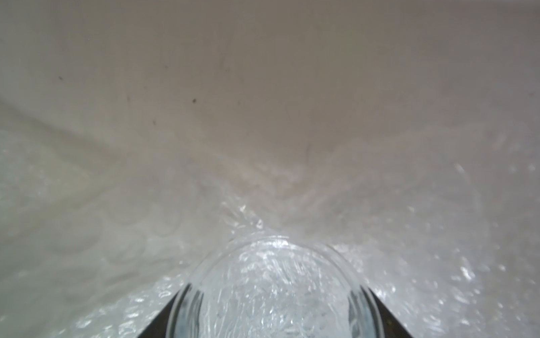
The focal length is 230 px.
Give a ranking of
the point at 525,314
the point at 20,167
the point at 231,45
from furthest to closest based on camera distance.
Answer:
the point at 525,314 > the point at 20,167 > the point at 231,45

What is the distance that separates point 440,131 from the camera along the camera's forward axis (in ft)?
0.259

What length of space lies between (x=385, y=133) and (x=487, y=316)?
139 millimetres

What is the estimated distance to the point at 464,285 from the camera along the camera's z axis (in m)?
0.119

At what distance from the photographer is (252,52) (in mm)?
69

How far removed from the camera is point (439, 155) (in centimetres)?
8.3

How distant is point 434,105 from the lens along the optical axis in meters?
0.075

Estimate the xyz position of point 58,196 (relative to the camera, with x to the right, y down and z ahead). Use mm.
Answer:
(-90, 11, 98)

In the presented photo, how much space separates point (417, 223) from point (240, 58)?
9.9cm

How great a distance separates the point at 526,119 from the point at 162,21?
123mm

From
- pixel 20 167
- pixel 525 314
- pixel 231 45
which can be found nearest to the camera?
pixel 231 45

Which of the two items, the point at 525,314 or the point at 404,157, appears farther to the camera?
the point at 525,314

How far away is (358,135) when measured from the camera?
0.081 meters

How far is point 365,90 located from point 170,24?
63mm

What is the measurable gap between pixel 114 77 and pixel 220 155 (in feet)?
0.133

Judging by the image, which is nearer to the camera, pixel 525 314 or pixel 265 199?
pixel 265 199

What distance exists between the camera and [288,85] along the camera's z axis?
0.241 ft

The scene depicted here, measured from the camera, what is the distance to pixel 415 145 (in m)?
0.082

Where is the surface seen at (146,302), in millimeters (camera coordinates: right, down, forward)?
(-71, 72, 132)

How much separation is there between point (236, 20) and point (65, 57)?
0.055 meters

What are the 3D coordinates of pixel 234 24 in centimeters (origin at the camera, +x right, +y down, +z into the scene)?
(-1.0, -3.9, 6.6)

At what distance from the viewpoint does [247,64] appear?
7.1 centimetres

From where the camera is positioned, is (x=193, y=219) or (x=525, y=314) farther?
(x=525, y=314)
